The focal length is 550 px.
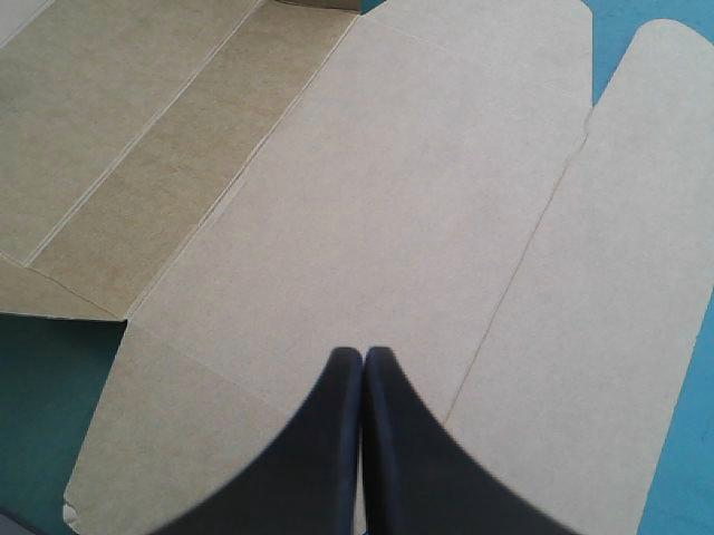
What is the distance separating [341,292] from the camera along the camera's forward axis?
1.084 ft

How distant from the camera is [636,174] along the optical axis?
35.1 cm

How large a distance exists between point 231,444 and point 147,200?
174 mm

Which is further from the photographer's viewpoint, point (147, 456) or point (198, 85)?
point (198, 85)

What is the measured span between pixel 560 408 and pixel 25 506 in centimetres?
28.4

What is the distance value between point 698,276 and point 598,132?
112 millimetres

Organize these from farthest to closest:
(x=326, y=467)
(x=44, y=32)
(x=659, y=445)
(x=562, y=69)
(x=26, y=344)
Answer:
(x=44, y=32), (x=562, y=69), (x=26, y=344), (x=659, y=445), (x=326, y=467)

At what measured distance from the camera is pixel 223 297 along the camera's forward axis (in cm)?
33.6

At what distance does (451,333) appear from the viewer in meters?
0.313

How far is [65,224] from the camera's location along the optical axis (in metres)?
0.371

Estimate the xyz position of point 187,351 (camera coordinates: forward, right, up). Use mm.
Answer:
(322, -98, -64)

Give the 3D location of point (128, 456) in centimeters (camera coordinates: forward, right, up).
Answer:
(29.7, -12.1, -11.5)

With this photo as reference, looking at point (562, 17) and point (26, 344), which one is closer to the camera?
point (26, 344)

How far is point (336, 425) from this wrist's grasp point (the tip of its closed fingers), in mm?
37

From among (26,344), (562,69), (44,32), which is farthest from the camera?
(44,32)

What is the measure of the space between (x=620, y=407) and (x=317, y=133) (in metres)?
0.252

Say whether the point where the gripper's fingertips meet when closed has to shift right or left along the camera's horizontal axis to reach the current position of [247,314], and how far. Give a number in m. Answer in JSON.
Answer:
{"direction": "left", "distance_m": 0.066}

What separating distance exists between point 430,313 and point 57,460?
21.8 centimetres

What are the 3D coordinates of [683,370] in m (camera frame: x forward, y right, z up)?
(0.294, 0.173, -0.068)

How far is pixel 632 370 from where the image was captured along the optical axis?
0.296 meters

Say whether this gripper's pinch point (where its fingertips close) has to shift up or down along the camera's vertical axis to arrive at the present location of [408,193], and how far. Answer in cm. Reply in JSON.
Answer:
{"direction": "up", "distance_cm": 6.4}

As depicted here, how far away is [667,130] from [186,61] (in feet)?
1.144

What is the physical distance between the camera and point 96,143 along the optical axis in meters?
0.401

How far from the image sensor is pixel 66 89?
1.407 feet

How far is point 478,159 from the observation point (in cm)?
36.7

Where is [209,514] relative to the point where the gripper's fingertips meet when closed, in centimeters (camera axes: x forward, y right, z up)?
(-6.0, -1.8, 0.2)
